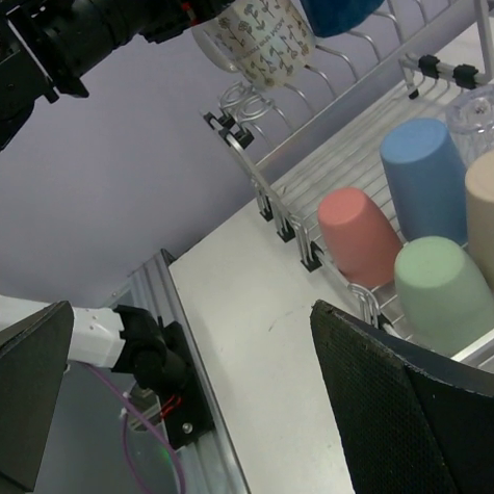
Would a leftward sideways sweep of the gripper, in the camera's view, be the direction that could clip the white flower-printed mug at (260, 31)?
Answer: no
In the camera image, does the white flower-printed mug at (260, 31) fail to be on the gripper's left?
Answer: yes
